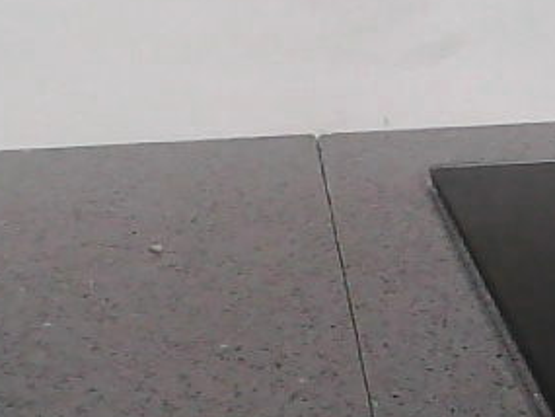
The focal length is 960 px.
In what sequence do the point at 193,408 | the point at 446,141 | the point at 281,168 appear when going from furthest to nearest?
the point at 446,141, the point at 281,168, the point at 193,408

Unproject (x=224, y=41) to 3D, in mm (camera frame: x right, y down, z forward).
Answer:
(-34, -108, 632)

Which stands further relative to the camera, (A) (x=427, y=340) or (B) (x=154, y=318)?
(B) (x=154, y=318)

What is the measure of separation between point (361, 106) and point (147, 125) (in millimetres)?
144

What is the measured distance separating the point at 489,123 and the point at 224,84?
178 millimetres

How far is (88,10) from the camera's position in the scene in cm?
62.4

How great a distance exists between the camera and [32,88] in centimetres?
64.1

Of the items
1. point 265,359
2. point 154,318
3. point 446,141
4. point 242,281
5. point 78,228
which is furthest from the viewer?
point 446,141

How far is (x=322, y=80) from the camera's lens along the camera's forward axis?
25.26 inches

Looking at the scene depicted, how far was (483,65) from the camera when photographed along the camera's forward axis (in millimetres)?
640

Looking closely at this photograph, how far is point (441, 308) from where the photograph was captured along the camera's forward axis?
402 mm

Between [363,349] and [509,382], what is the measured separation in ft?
0.186

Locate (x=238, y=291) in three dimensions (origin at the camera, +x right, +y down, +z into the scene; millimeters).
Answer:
(-17, 37, 427)

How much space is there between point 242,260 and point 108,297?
0.069 m

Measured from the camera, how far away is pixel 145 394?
346 mm

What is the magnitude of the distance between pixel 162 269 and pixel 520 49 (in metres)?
0.309

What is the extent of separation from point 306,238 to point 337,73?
0.189 meters

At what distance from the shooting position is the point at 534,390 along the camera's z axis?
0.339m

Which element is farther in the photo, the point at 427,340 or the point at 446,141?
the point at 446,141

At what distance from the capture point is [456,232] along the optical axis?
1.580ft

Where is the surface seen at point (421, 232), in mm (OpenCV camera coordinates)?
(72, 12, 483)

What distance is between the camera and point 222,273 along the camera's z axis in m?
0.446

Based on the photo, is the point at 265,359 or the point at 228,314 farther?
the point at 228,314
